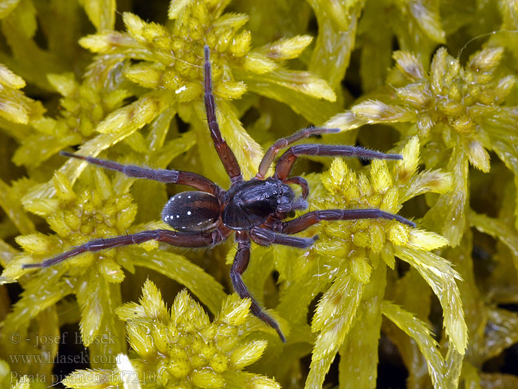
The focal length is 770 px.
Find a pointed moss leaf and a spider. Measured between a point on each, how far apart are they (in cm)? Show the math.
Pointed moss leaf: pixel (441, 289), depth ≈ 3.1 cm
Spider: pixel (234, 205), depth ≈ 3.7 cm
Difference across the image ≈ 0.9 cm
Depth difference = 3.7 − 3.1 = 0.6 cm
Straight-line distance = √(difference across the image² + depth difference²) = √(0.9² + 0.6²) = 1.1 cm
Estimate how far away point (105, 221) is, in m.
0.034
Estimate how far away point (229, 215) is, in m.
0.037
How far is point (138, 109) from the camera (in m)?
0.034
